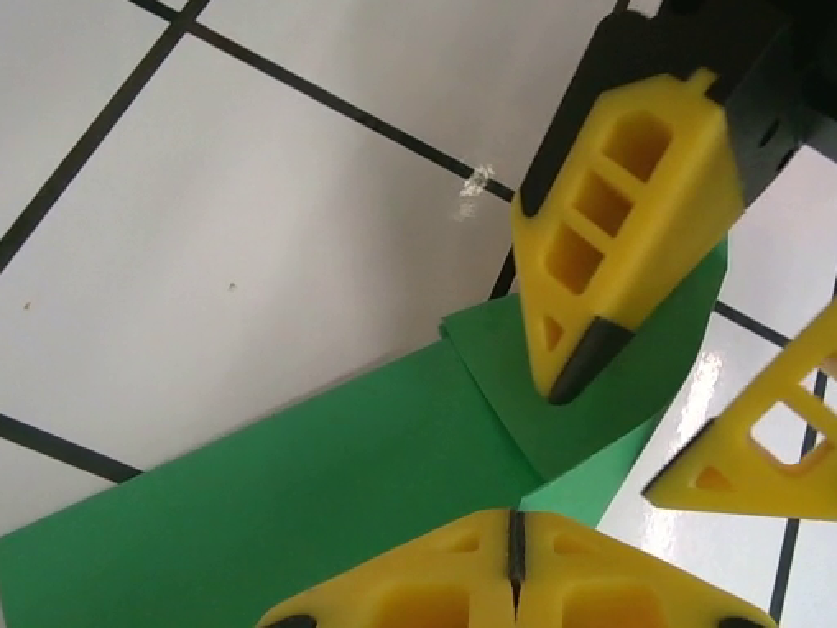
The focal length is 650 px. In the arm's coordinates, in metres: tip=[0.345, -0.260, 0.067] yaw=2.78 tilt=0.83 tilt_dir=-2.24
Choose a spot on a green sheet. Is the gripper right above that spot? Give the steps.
Green sheet: at (134, 589)
Spot straight below the gripper: (435, 538)
Error right in the image ≈ -0.059 m
Error up in the image ≈ -0.010 m
Image right, in the arm's axes = (cos(yaw), sin(yaw)) = (cos(2.78), sin(2.78)) = (-0.935, 0.354)
Image up, in the arm's axes = (-sin(yaw), cos(yaw)) = (-0.354, -0.935)
Move = error right × image right + error up × image up = -0.059 × (-0.935, 0.354) + (-0.010) × (-0.354, -0.935) = (0.059, -0.012) m
Goal = tip + move = (0.345, -0.260) + (0.059, -0.012) = (0.404, -0.272) m
Distance to move = √(0.059² + (-0.012)²) = 0.060 m
Lined up (within 0.02 m)? 0.060 ≥ 0.02, so no
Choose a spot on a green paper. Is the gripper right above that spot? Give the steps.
Green paper: at (601, 411)
Spot straight below the gripper: (435, 538)
Error right in the image ≈ 0.034 m
Error up in the image ≈ 0.027 m
Image right, in the arm's axes = (cos(yaw), sin(yaw)) = (cos(2.78), sin(2.78)) = (-0.935, 0.354)
Image up, in the arm's axes = (-sin(yaw), cos(yaw)) = (-0.354, -0.935)
Move = error right × image right + error up × image up = 0.034 × (-0.935, 0.354) + 0.027 × (-0.354, -0.935) = (-0.041, -0.013) m
Goal = tip + move = (0.345, -0.260) + (-0.041, -0.013) = (0.304, -0.273) m
Distance to move = √((-0.041)² + (-0.013)²) = 0.043 m
Lined up (within 0.02 m)? 0.043 ≥ 0.02, so no
